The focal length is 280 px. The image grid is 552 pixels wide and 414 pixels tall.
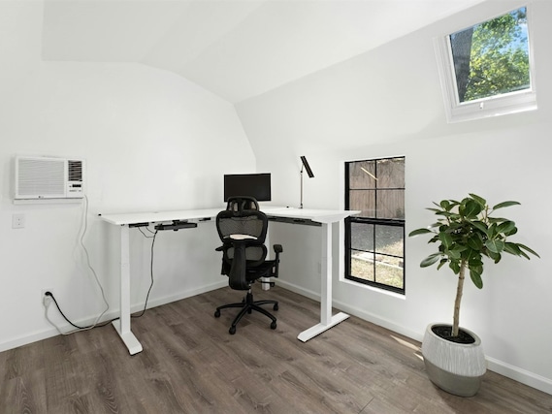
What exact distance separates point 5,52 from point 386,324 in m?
3.72

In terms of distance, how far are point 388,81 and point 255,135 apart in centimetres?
201

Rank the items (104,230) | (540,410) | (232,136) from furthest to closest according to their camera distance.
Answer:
(232,136)
(104,230)
(540,410)

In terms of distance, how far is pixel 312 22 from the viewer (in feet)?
7.15

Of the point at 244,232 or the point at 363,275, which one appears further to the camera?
the point at 363,275

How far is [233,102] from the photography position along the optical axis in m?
3.89

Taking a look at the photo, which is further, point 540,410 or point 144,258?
point 144,258

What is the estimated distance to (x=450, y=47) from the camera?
7.19ft

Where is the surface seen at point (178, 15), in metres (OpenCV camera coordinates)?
(-0.74, -1.46, 2.12)

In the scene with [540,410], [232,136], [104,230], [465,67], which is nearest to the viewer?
[540,410]

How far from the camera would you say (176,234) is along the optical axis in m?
3.43

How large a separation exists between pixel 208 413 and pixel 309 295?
2079 mm

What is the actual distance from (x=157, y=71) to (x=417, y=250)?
333 centimetres

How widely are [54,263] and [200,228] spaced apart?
1.55m

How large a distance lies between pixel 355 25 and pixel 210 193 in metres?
2.48

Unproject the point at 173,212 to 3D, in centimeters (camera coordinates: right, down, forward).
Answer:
(-116, 7, 314)

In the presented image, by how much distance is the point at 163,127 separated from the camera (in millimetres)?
3287

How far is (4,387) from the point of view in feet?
6.32

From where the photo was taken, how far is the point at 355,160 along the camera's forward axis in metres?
3.18

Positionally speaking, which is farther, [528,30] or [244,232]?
[244,232]

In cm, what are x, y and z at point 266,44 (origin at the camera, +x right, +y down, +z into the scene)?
(-9, -144, 250)

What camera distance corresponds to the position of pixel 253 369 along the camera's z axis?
2192 mm

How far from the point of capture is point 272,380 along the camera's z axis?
2.08 meters
